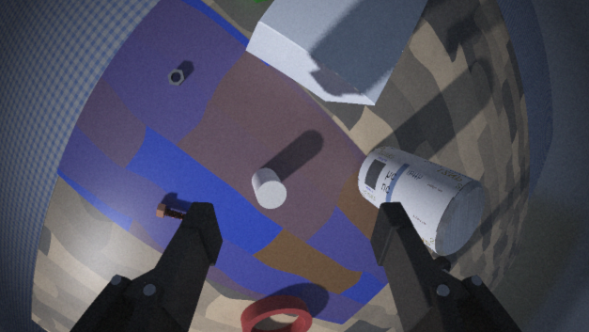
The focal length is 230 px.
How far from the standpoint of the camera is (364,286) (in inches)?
12.20

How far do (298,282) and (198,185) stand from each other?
0.571 ft

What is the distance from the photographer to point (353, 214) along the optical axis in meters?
0.256

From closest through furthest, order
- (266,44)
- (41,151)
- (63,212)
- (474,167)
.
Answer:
(266,44), (63,212), (474,167), (41,151)

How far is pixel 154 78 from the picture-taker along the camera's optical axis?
0.157 m

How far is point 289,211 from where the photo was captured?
0.230 meters

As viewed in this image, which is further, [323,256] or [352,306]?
[352,306]

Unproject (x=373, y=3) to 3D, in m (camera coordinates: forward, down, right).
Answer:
(0.114, -0.103, 0.050)

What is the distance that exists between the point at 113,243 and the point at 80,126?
12.6 cm

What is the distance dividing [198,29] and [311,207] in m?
0.201

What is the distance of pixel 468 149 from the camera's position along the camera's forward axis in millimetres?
297

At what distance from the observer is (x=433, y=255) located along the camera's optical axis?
1.154ft

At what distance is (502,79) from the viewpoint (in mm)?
291

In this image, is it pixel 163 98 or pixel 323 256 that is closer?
pixel 163 98

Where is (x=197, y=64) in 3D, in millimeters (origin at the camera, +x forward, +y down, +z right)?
(165, -84, -80)

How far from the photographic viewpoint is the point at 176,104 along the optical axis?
0.556 feet

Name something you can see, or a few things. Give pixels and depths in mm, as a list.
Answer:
- can (425, 196): 151 mm
- box (337, 41): 116 mm
- bolt (168, 212): 185 mm
- nut (172, 74): 157 mm
- cylinder (269, 188): 179 mm

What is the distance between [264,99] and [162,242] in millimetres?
175
